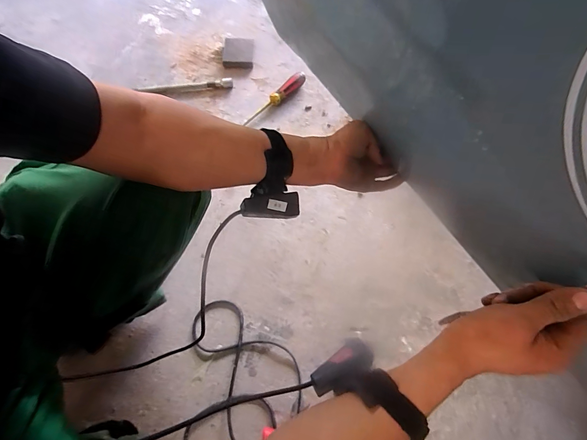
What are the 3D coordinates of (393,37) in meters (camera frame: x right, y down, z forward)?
(0.102, -0.185, 0.334)

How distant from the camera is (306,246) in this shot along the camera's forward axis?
70.4 centimetres

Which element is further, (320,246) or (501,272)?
(320,246)

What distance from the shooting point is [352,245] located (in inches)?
27.64

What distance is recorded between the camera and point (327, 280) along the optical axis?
676 millimetres

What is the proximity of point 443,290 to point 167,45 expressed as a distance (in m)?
0.888

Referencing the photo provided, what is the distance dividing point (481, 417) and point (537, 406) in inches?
4.56

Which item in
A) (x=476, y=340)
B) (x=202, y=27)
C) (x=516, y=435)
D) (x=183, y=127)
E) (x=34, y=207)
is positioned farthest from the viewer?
(x=202, y=27)

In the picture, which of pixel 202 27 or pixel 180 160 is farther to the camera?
pixel 202 27

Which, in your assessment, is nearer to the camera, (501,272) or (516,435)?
(501,272)

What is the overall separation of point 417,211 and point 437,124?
1.344 feet

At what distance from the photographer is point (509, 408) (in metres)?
0.611

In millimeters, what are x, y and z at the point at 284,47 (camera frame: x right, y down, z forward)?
(-20, -445, 854)

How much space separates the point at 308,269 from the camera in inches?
27.07

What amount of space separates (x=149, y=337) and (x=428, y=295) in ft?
1.832

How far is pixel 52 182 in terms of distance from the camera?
38.9 centimetres

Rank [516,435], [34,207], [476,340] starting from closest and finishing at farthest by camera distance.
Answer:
1. [476,340]
2. [34,207]
3. [516,435]

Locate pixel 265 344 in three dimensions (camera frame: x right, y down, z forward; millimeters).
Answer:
(-53, 239, 638)

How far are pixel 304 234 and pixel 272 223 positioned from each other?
2.93 inches

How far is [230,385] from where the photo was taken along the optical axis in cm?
61.4

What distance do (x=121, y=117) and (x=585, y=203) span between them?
0.386 m

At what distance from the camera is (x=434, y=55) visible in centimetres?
30.4

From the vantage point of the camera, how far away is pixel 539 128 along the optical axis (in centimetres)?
26.0
